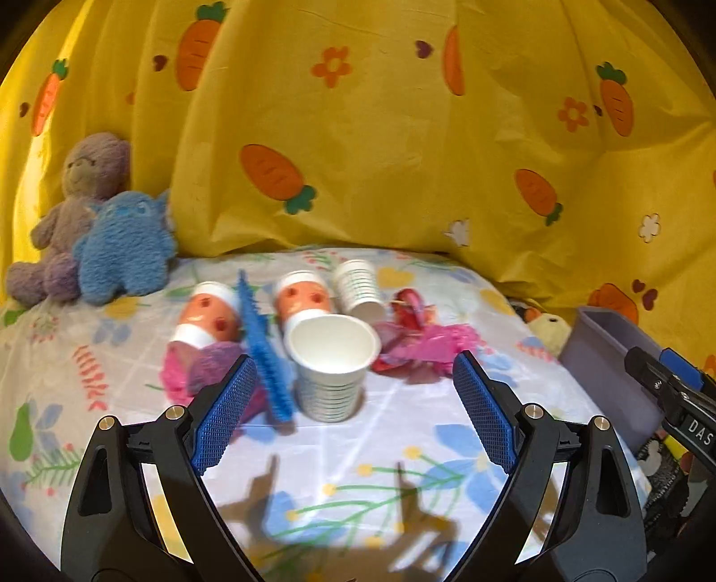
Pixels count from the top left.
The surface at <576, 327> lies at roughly 28 cm from the camera.
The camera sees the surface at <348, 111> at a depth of 38 cm.
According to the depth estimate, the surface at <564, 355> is 30 cm from the camera.
